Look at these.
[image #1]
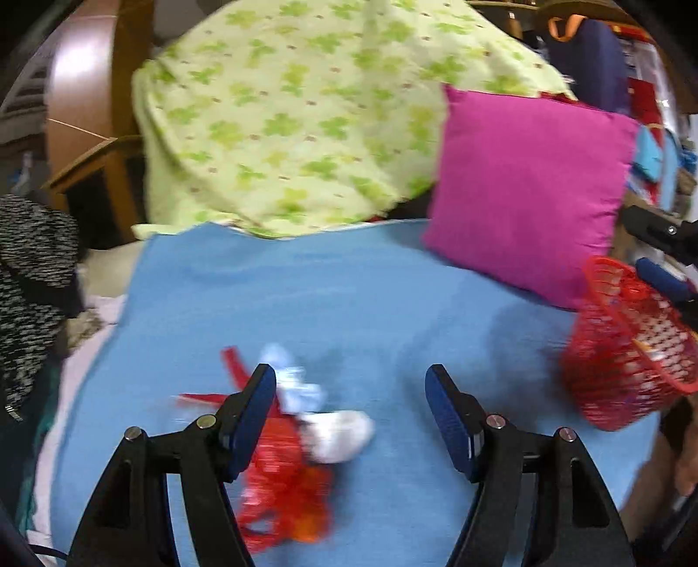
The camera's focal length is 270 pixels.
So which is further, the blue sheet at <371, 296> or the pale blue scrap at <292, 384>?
blue sheet
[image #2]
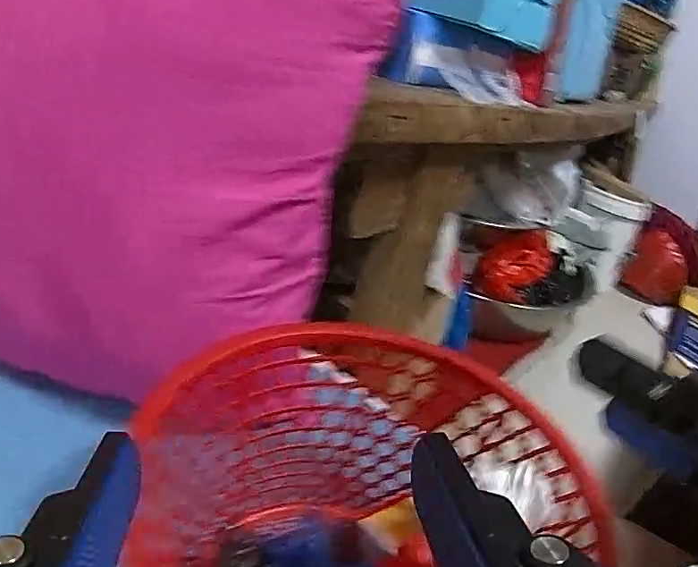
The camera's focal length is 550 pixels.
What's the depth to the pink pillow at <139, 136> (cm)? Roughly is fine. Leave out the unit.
29
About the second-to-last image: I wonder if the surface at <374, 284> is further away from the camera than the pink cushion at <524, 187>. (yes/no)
Yes.
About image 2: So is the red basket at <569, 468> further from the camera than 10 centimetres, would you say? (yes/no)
Yes.
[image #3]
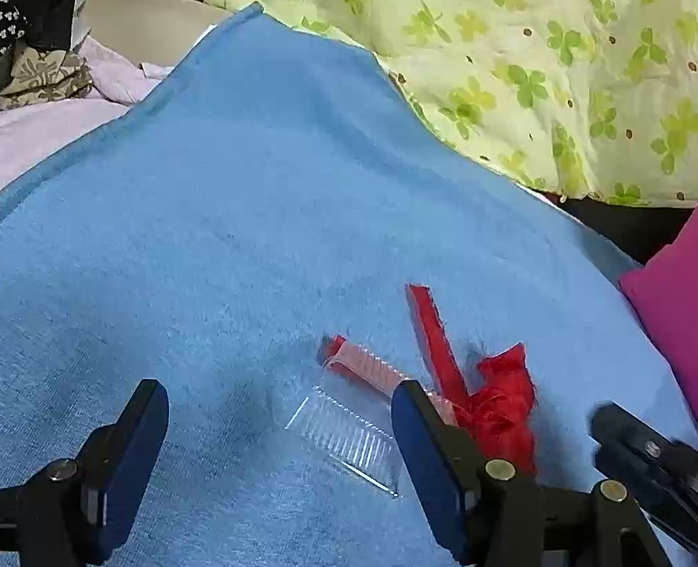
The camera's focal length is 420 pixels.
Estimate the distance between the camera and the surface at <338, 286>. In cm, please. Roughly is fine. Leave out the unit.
30
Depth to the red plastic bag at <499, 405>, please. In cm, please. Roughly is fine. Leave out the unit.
24
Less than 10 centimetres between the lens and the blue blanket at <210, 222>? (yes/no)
No.
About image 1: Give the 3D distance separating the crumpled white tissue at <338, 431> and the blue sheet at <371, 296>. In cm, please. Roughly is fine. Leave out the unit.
26
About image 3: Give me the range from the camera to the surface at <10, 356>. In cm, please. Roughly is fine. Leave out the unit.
16
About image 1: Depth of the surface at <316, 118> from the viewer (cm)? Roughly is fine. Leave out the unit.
78
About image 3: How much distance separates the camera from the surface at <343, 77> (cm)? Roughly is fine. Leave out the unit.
50
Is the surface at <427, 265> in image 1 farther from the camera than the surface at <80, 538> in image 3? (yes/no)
Yes.
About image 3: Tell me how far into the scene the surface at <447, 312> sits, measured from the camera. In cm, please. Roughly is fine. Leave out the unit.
33
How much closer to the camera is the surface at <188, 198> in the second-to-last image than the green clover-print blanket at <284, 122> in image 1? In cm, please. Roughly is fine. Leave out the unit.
47
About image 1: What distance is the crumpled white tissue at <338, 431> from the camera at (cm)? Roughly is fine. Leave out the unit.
20
